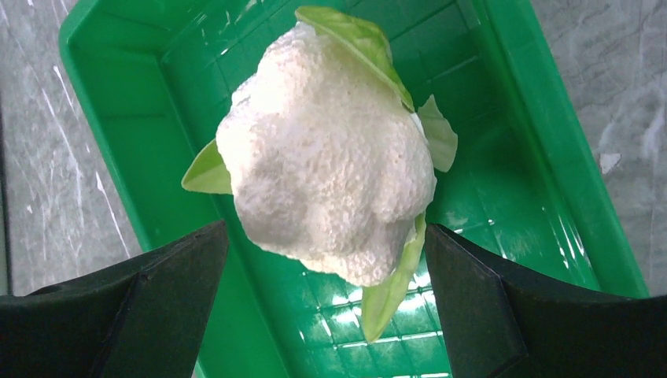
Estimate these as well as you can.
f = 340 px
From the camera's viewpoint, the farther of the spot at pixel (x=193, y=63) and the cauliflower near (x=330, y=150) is the spot at pixel (x=193, y=63).
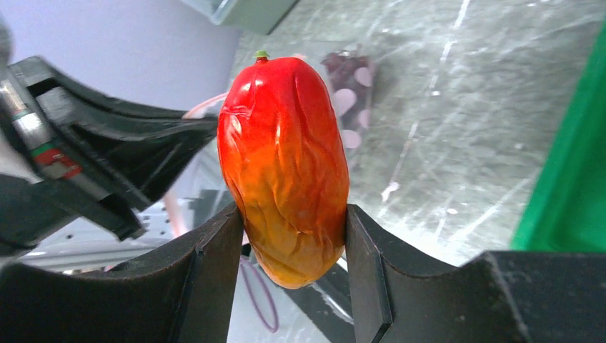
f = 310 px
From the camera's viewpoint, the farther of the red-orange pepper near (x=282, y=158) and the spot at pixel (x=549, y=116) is the spot at pixel (x=549, y=116).
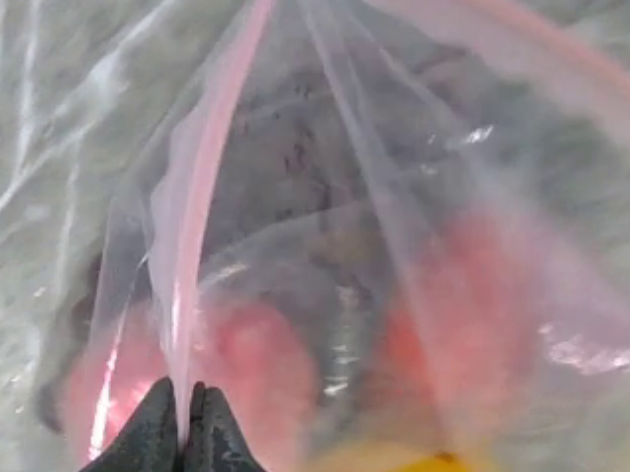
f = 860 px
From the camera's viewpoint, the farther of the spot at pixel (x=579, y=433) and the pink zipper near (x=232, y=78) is the spot at pixel (x=579, y=433).
